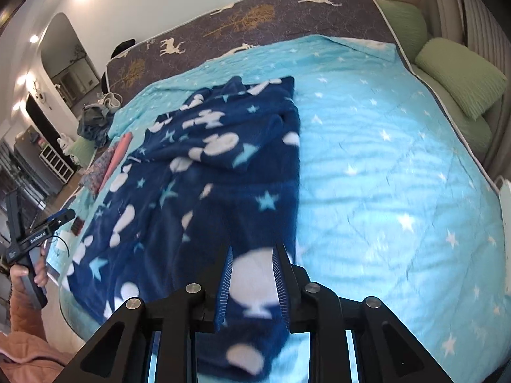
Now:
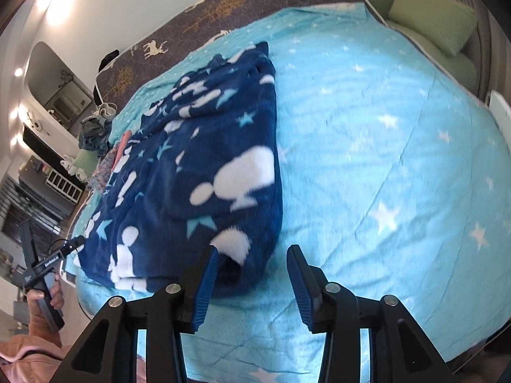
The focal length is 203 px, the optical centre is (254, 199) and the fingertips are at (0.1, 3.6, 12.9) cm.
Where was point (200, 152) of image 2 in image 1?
[212, 225]
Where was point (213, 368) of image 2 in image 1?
out of view
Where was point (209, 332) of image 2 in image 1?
out of view
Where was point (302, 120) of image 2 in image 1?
[324, 210]
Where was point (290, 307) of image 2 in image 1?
out of view
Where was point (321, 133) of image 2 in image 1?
[340, 232]
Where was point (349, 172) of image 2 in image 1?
[359, 287]
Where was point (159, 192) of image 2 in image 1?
[162, 254]
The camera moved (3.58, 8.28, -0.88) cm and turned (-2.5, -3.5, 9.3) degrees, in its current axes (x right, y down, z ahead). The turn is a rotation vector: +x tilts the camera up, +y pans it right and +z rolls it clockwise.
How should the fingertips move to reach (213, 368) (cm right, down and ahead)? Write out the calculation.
In image 1: out of view, so can't triangulate
Depth ≈ 12.0 cm
Right of the camera ≈ -3.3 cm
Down from the camera ≈ 13.8 cm
From the fingertips = (right, down, depth) − fingertips = (-3.3, 13.8, 12.0) − (0.1, 3.6, 12.9) = (-3.4, 10.2, -0.9) cm
If I closed now, would that point be between the fingertips? no
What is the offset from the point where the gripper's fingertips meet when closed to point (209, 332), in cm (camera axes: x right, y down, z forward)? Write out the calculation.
In image 1: out of view, so can't triangulate
Depth ≈ 14.0 cm
Right of the camera ≈ -3.8 cm
Down from the camera ≈ 11.1 cm
From the fingertips = (right, down, depth) − fingertips = (-3.8, 11.1, 14.0) − (0.1, 3.6, 12.9) = (-3.9, 7.5, 1.1) cm
If I closed now, would that point be between the fingertips? no
